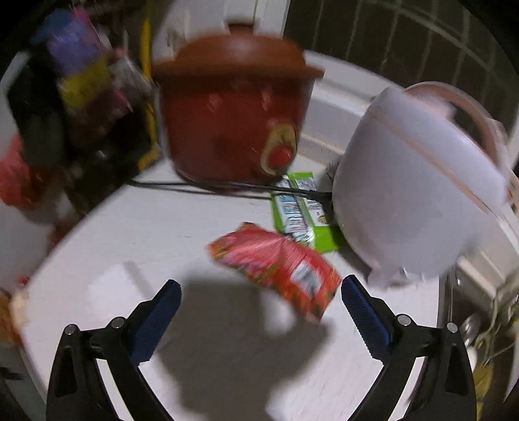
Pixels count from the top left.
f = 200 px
2.5 centimetres wide hole, the red crinkled snack packet pass or not
Answer in JSON.
=> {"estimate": false}
Which has the lower depth value, the green wrapper or the red crinkled snack packet? Answer in JSON.
=> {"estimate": "red crinkled snack packet"}
